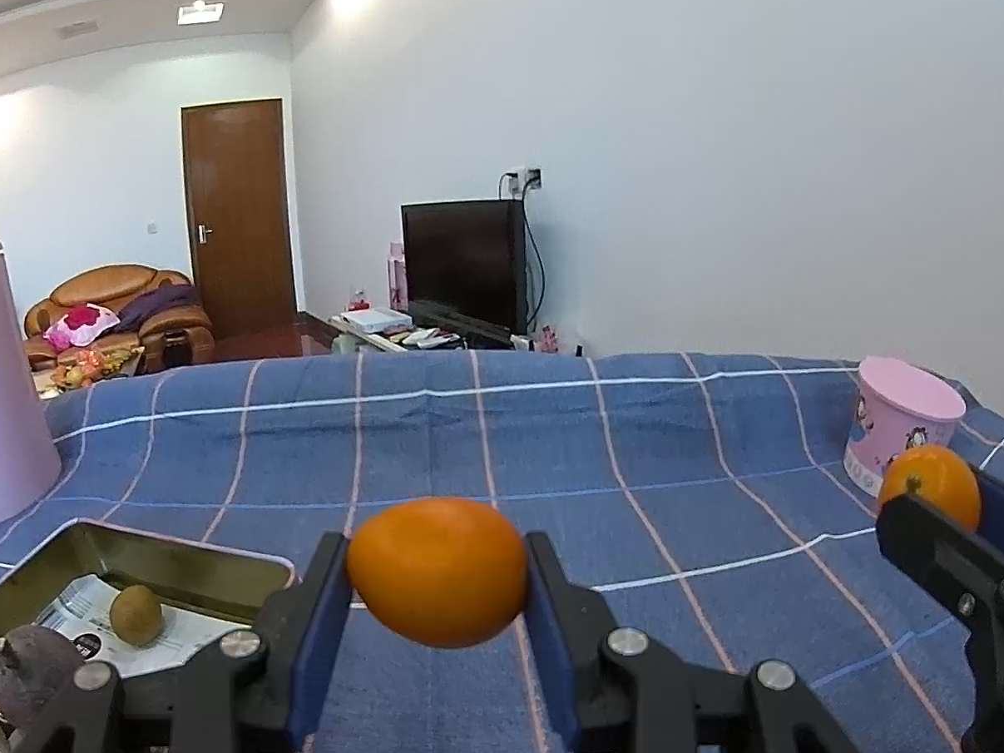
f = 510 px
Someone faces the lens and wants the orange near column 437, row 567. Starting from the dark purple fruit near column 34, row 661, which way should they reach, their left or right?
left

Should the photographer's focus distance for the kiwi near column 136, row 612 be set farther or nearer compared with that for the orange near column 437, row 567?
farther

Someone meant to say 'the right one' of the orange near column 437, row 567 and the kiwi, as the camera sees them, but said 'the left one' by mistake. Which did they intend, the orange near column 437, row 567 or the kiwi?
the orange

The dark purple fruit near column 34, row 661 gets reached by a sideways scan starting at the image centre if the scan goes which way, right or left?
left

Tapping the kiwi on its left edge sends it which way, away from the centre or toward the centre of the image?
toward the centre

